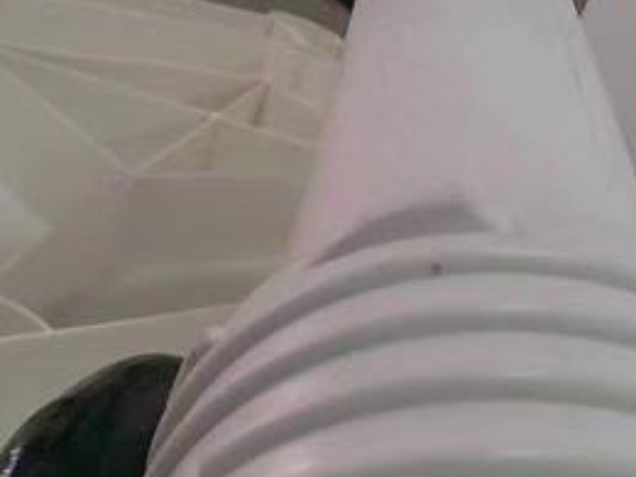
> point (216, 390) further than 9.8 centimeters from cam
no
> Tell me the distance between point (363, 292) and point (147, 429). [cm]
2.3 centimeters
> Where along the depth axis is point (363, 292), counting from the camera? [cm]
6.3 centimeters
> Tell me the distance between point (216, 390) and point (617, 170). [cm]
4.2 centimeters
